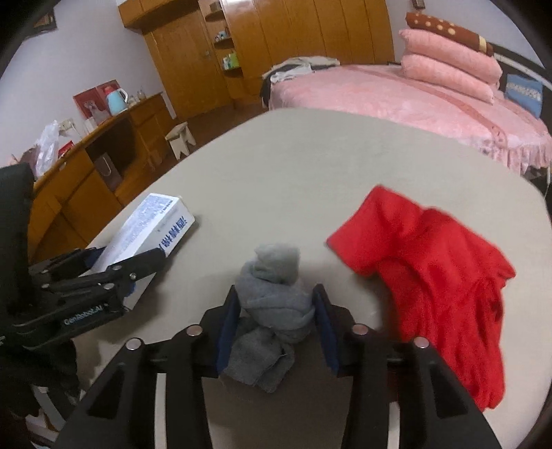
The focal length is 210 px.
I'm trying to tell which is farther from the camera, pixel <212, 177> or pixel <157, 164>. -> The more distant is pixel <157, 164>.
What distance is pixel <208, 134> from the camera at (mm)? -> The camera is 2048 millimeters from pixel <208, 134>.
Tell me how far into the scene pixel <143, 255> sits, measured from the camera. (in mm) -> 135 millimeters, roughly.
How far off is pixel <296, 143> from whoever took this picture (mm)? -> It's about 273 millimeters away.
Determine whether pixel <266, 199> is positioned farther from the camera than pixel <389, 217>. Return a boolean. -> true
